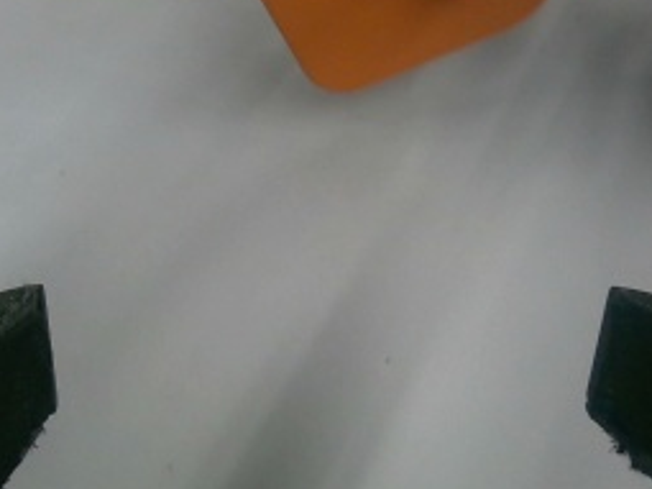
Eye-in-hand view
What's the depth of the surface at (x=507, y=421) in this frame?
Approximately 17.3 cm.
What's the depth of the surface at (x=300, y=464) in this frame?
Approximately 15.6 cm.
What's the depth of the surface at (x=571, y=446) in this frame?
Approximately 17.3 cm.
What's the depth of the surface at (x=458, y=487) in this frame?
Approximately 16.2 cm.
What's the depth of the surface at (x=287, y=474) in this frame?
Approximately 15.4 cm.
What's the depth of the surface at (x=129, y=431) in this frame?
Approximately 15.1 cm.
